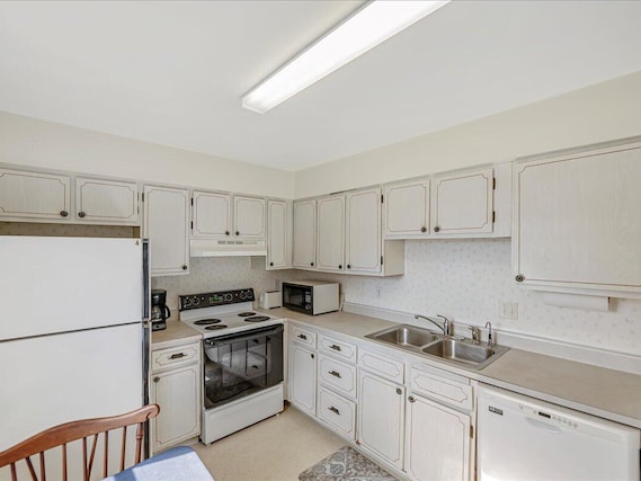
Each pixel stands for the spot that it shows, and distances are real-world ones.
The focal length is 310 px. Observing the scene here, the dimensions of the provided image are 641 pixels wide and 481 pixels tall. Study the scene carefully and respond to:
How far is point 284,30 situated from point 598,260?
1912mm

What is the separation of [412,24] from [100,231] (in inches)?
103

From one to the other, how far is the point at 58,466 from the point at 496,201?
302 cm

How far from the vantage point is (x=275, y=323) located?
2915mm

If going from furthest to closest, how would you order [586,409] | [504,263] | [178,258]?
[178,258] > [504,263] > [586,409]

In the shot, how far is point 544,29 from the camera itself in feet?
4.16

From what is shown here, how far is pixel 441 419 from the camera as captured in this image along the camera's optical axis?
1.91m

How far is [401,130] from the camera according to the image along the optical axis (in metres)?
2.38

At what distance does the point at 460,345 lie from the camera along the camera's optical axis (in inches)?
91.7

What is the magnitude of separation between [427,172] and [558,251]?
1.02m

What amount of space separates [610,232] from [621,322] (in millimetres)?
579

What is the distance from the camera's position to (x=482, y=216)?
2.06 meters

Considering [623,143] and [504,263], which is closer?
[623,143]

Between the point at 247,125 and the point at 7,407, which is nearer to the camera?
the point at 7,407

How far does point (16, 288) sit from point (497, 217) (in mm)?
2782

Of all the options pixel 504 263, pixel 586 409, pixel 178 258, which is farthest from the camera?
pixel 178 258

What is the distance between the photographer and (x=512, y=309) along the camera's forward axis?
2.18 m

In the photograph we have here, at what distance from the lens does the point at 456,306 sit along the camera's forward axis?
2471 millimetres

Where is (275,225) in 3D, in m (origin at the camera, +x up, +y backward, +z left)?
(0.16, -3.45, 0.50)

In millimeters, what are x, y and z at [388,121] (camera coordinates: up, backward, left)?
(840, -2203, -474)

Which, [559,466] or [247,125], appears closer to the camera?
[559,466]

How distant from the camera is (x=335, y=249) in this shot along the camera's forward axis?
308 cm

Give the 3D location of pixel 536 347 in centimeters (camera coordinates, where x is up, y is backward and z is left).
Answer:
(-70, -205, -142)
